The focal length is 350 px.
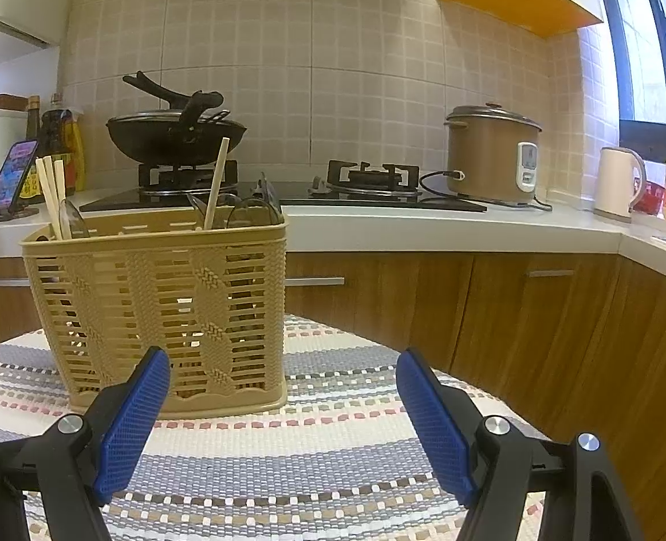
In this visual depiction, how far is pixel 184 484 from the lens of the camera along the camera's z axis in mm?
184

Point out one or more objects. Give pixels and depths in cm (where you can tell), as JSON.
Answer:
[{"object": "kettle", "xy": [618, 184]}, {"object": "rice cooker", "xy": [493, 153], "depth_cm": 77.0}]

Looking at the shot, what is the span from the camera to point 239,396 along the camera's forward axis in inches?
9.88

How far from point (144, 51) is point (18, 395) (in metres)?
0.999

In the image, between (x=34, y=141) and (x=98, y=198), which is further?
(x=98, y=198)

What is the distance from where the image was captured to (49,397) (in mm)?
223

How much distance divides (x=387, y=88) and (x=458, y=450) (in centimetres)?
109.8

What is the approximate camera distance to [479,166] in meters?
0.800

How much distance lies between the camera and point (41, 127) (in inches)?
24.32

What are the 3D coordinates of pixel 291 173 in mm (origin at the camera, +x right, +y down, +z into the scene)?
(-119, -284, 1004)

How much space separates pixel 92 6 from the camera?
680 mm

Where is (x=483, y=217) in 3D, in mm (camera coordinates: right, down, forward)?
(246, -84, 535)

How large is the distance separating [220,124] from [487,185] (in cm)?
63.2

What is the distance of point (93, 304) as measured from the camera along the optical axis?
0.632ft

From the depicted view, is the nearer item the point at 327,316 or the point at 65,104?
the point at 327,316

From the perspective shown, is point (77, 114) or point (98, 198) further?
point (77, 114)

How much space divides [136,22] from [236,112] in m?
0.459

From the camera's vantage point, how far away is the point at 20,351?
0.265 m
